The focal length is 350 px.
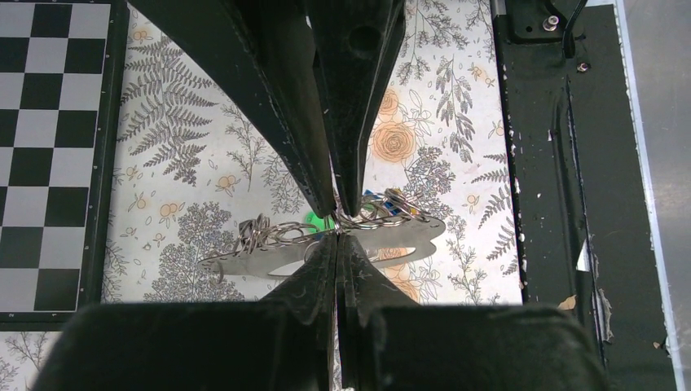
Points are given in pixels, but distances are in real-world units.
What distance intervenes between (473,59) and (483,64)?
0.012 meters

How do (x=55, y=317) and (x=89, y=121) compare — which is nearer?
(x=55, y=317)

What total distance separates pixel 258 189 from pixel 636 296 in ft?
1.170

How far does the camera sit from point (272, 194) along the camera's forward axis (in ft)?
1.073

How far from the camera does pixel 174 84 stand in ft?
1.122

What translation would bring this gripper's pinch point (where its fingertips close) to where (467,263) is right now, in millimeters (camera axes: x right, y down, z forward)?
(112, 40, 169)

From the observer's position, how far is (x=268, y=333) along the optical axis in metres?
0.032

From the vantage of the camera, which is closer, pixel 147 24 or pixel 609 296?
pixel 609 296

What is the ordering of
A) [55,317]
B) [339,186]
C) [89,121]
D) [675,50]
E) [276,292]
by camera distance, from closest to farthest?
[276,292] → [339,186] → [55,317] → [89,121] → [675,50]

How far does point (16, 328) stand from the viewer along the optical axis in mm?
289

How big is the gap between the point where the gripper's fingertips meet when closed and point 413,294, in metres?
0.189

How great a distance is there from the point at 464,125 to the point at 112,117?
331mm

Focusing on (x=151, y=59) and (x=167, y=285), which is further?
(x=151, y=59)

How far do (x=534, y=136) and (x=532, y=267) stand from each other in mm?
124

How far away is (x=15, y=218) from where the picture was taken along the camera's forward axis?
0.303 metres

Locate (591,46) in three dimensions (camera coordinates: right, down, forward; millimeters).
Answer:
(244, -153, 345)

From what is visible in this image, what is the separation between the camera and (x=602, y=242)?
0.317 metres

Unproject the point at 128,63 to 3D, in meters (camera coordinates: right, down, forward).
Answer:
(-0.218, -0.135, 0.345)

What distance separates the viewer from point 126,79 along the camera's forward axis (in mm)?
343

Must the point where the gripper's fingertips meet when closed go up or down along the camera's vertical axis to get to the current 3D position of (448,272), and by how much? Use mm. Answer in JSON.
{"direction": "down", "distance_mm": 48}

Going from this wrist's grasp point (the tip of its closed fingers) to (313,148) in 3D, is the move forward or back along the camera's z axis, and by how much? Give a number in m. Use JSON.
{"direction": "back", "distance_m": 0.027}

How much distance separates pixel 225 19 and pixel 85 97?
331 mm

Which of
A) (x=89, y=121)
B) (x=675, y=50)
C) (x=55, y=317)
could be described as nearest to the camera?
(x=55, y=317)

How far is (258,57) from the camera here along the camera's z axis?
0.277ft

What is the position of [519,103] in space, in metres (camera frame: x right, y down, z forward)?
(0.168, -0.093, 0.338)

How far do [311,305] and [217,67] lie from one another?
0.062 m

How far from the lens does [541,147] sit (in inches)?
13.08
